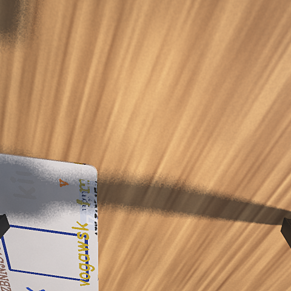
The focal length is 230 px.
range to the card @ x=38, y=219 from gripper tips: 5 centimetres
